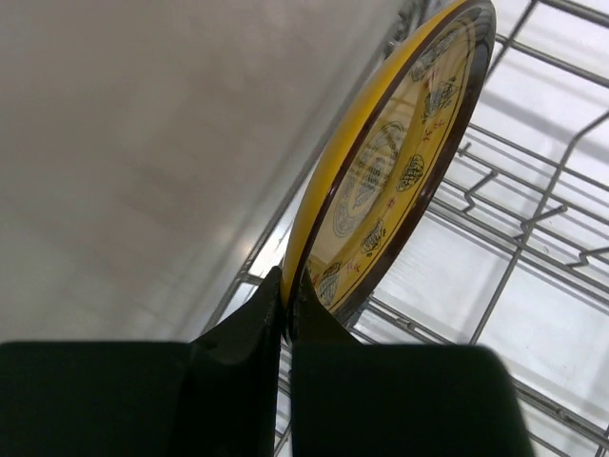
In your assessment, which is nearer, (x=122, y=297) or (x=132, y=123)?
(x=122, y=297)

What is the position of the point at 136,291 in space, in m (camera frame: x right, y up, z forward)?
(-0.148, -0.053, 0.327)

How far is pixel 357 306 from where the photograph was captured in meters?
0.214

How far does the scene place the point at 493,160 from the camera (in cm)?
32.9

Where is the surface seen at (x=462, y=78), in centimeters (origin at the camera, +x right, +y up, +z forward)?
(7.2, 7.0, 16.9)

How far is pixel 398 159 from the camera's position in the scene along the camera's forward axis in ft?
0.610

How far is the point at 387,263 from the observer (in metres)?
0.222

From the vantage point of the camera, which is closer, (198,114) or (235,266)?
(235,266)

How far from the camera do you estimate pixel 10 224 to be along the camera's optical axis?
343 millimetres

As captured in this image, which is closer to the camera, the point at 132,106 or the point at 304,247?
the point at 304,247

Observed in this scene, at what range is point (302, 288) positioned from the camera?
11.7 centimetres

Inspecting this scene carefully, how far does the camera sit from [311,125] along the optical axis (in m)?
0.345

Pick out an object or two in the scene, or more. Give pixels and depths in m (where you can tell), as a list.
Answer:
- plate (400, 162): 0.189 m
- rack wires (533, 248)

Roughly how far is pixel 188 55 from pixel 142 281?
0.222 m

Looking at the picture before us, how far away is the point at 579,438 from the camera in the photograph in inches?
11.19

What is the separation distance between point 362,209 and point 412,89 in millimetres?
62

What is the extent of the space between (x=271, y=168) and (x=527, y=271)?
237 mm

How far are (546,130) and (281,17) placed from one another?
0.272 metres
